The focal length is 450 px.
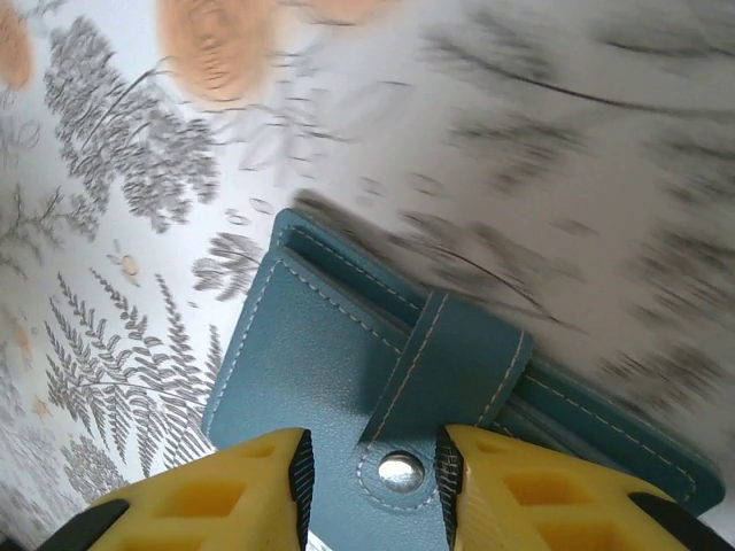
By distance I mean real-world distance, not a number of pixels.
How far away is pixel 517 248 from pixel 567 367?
0.085 feet

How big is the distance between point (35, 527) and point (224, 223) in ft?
1.128

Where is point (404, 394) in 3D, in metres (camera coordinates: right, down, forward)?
(0.007, 0.024, 0.091)

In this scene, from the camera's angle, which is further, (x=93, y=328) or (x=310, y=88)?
(x=93, y=328)

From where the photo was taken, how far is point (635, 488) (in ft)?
0.210

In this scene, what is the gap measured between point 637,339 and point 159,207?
0.441ft

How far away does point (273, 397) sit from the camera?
11.2 centimetres

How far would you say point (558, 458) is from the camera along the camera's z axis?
0.239 ft

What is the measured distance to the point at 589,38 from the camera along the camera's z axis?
7.1 centimetres

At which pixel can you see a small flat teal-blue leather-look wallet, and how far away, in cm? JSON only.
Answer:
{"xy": [327, 367], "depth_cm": 10.2}

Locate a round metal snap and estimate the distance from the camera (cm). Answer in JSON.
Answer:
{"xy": [401, 466], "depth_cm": 9.4}

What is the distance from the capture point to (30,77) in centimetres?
15.9

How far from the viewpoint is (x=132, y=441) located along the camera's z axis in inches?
7.84

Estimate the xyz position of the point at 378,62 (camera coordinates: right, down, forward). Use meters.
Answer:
(0.002, -0.043, 0.091)

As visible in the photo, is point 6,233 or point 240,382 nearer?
point 240,382

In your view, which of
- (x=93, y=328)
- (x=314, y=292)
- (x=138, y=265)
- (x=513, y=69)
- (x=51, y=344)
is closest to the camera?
(x=513, y=69)

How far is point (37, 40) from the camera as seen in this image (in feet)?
0.493

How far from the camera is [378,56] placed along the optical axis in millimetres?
91

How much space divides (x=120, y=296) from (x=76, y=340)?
53 mm
